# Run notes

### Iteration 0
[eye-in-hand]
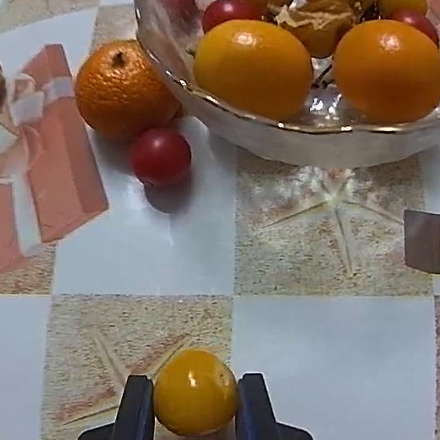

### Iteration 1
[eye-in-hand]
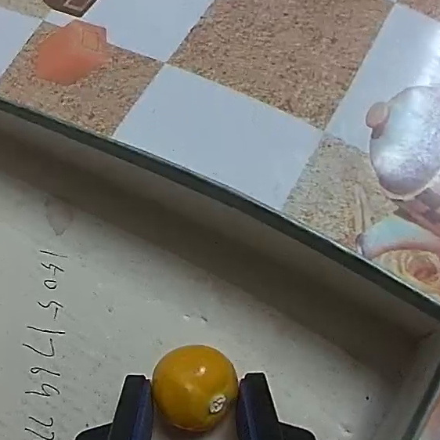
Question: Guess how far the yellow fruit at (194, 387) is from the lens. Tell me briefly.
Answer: That's 4.4 in.

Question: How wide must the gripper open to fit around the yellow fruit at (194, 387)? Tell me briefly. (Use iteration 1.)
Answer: roughly 0.8 in

